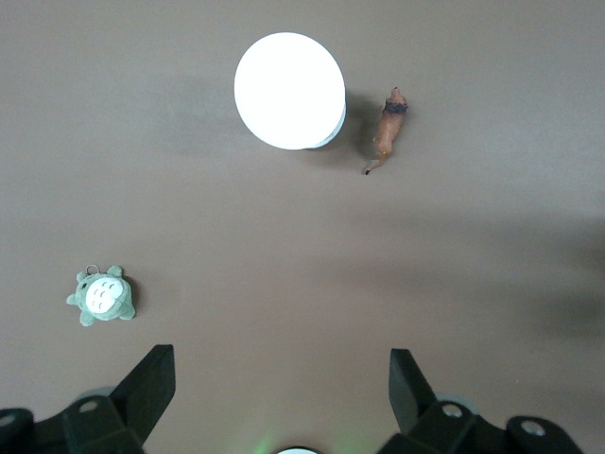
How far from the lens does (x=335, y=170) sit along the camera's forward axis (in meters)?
0.607

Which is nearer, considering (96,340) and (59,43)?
(59,43)

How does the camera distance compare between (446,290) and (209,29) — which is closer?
(209,29)

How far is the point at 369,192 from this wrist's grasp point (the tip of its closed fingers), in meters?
0.478

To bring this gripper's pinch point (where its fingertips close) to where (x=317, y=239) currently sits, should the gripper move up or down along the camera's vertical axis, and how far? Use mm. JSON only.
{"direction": "up", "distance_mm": 47}

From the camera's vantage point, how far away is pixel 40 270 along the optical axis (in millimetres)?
666

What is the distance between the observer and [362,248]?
24.73 inches

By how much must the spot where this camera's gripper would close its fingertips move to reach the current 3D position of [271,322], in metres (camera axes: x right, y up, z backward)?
(-0.051, -0.102, -0.499)

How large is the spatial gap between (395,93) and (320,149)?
14.7 cm

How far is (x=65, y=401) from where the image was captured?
71.9 cm

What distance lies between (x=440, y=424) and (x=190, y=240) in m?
0.594

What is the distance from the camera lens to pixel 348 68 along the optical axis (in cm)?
57.6

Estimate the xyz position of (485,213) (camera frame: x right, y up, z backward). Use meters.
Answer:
(0.299, 0.030, -0.606)

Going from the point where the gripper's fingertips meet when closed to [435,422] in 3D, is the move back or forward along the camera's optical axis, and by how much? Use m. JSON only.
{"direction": "back", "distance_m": 0.063}

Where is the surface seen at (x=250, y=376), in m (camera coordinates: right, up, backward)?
(-0.102, -0.274, -0.687)

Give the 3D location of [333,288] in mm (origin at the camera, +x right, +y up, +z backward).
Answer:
(49, -102, -644)

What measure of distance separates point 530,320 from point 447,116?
38.1 centimetres

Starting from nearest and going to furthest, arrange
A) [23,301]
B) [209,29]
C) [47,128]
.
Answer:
[209,29] → [47,128] → [23,301]

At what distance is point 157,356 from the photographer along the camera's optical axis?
13.9 cm

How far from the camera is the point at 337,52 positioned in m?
0.572

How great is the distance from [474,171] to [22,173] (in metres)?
0.770

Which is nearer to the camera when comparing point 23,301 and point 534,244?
point 534,244

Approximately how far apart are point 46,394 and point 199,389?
0.310m

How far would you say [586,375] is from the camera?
648mm

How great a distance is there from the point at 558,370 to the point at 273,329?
1.688 ft

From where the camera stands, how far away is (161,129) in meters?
0.608

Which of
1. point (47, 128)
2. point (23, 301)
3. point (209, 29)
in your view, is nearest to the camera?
point (209, 29)
